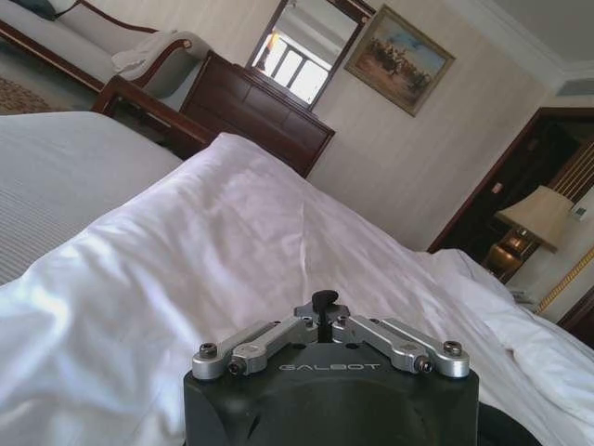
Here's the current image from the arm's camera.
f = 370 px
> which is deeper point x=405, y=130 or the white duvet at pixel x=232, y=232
point x=405, y=130
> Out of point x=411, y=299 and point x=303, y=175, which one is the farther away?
point x=303, y=175
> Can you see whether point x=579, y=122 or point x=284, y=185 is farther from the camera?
point x=579, y=122
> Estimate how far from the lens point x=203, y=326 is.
1.3 feet
